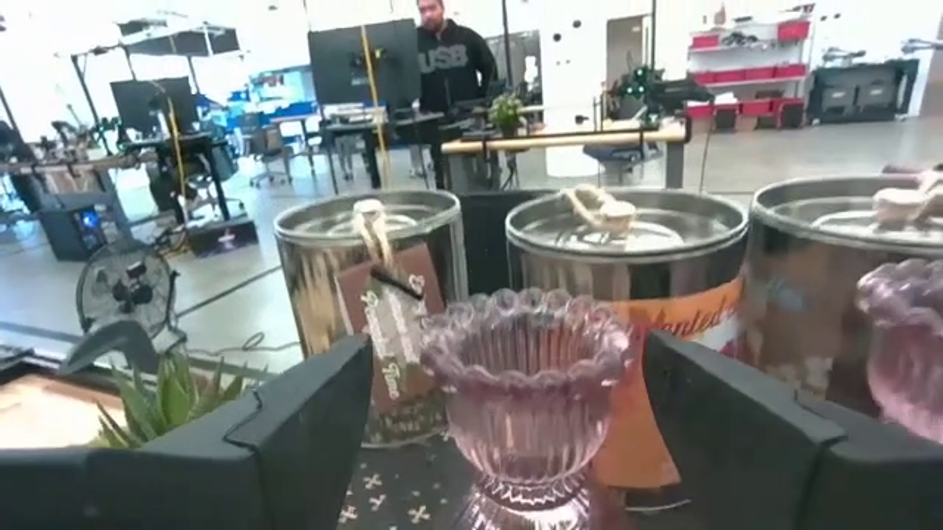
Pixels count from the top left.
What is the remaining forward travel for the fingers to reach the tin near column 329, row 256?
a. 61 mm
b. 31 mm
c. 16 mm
a. 61 mm
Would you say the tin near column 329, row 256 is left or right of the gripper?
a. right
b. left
b. left
